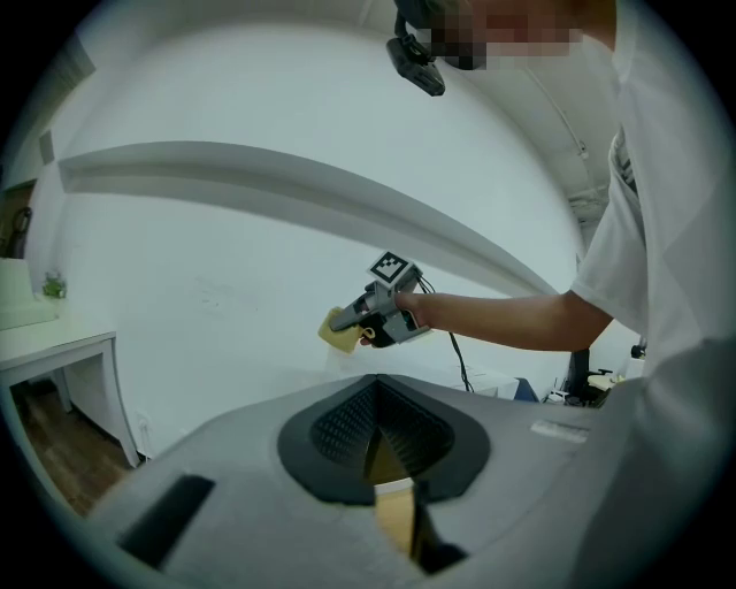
Could you estimate how far the point at x=404, y=387 is from the camera, in cm?
9.0 centimetres.
Who's farther from the camera here, the point at x=289, y=223 or the point at x=436, y=308?
The point at x=289, y=223.
Say how far the point at x=267, y=300 is from the point at x=289, y=223. Use cm.
28.4 centimetres.
Distance between the point at x=383, y=189 and the point at x=436, y=308 please
Use cm.
45.1 centimetres.
Report the depth value at the point at x=267, y=300. Use cm.
54.9 centimetres.
Determine whether the point at x=311, y=306 is positioned at a distance of less than 36 centimetres from the camera. Yes or no?
No.
